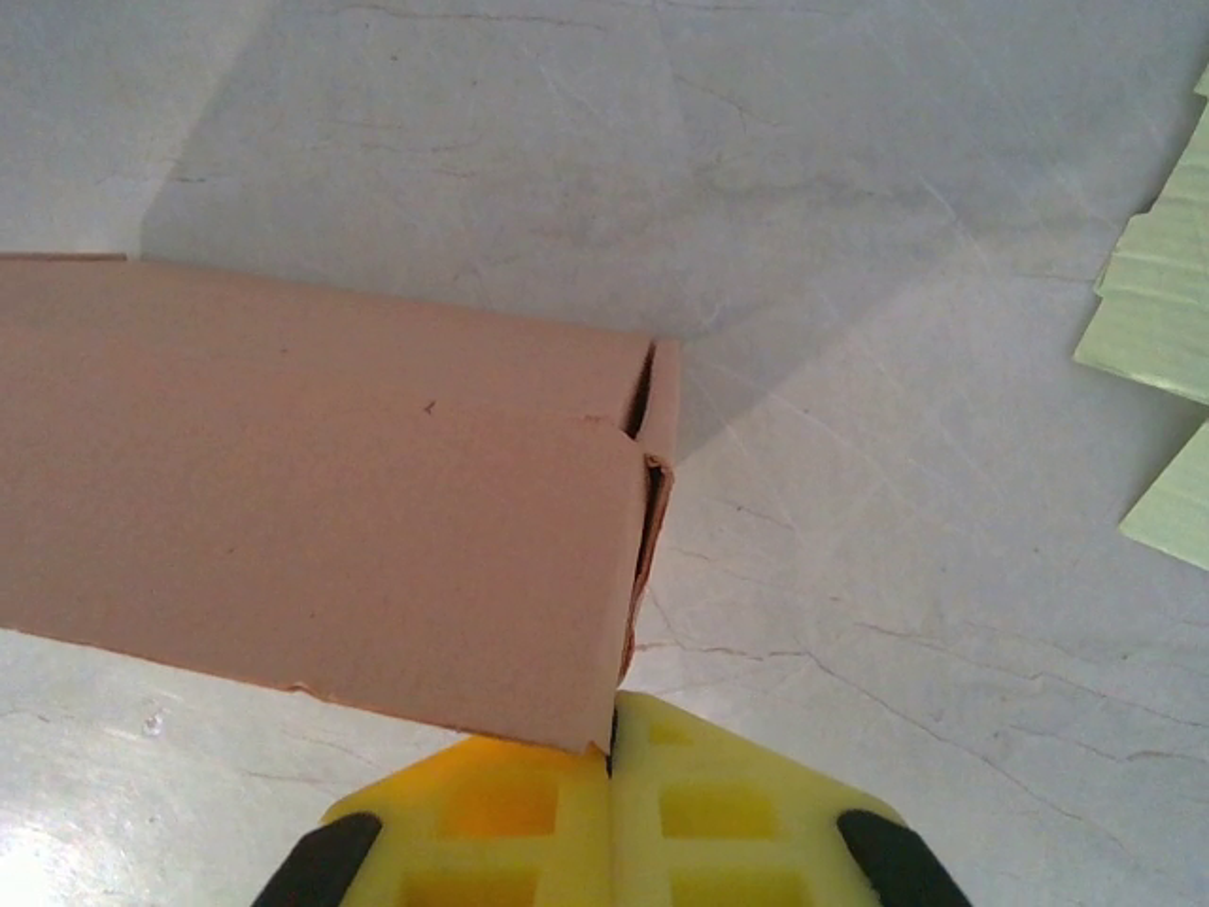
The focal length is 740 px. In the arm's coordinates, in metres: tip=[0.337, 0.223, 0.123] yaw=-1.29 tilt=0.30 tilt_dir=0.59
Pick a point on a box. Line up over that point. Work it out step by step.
Box: pixel (388, 505)
Where the gripper would land: (643, 514)
Offset right in the image ≈ -0.028 m
Offset up in the image ≈ 0.029 m
Image right, in the arm's axes = (cos(yaw), sin(yaw)) = (cos(-1.29), sin(-1.29)) = (0.277, -0.961)
Image up, in the arm's axes = (-sin(yaw), cos(yaw)) = (0.961, 0.277)
Move = offset right · image right + offset up · image up = -0.028 · (0.277, -0.961) + 0.029 · (0.961, 0.277) = (0.020, 0.035) m
Target = tip + move = (0.337, 0.223) + (0.020, 0.035) = (0.357, 0.258) m
Distance to move = √(0.020² + 0.035²) = 0.040 m
Already lined up (within 0.02 m)? 0.040 ≥ 0.02, so no
